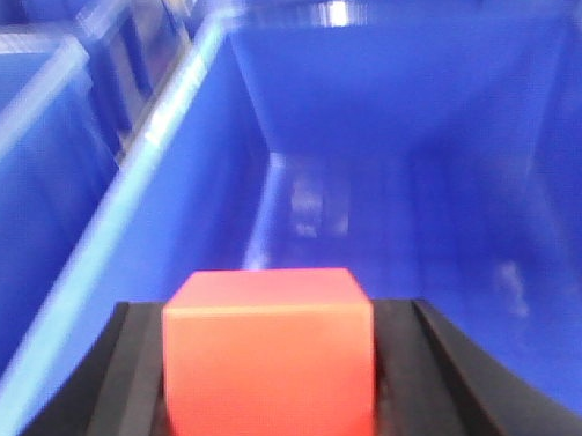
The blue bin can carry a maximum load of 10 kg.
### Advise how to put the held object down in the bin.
Lower it close to the bottom of the bin before opening the gripper.

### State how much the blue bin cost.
Can't tell from the photo

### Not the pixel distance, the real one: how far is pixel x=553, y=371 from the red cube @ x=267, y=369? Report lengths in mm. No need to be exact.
Approx. 388 mm.

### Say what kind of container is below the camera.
A blue plastic bin

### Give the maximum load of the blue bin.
10 kg

